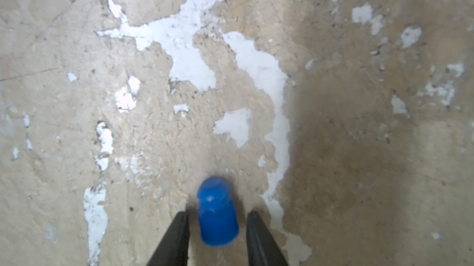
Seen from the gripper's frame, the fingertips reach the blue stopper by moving 0.0 in to the left, 0.4 in up and 0.2 in back.
